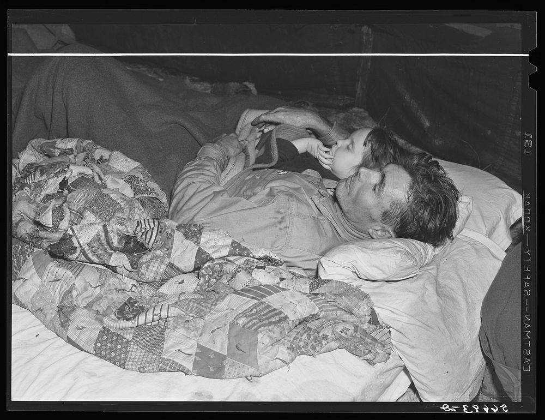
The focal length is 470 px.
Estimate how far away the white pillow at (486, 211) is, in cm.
129.7
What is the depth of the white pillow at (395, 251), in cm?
104.8
